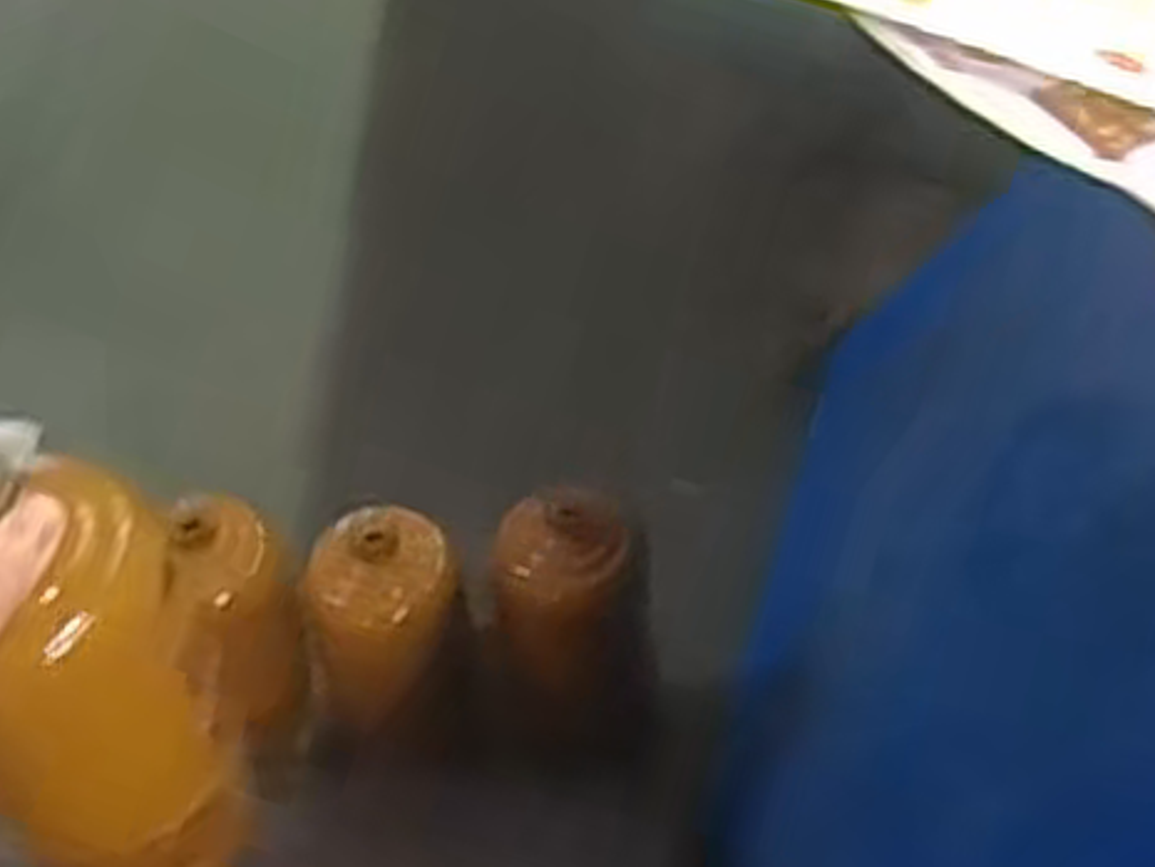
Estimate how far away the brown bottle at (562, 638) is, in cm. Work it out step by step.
Edges: (562, 486), (580, 756)
Real size ≈ 14.7 cm
Size in pixels = √((580 - 562)² + (756 - 486)²) = 271 px
Focal length ≈ 1720 px
Distance from the camera = focal length × real size / size in pixels = 1720 × 14.7 / 271 = 93.3 cm
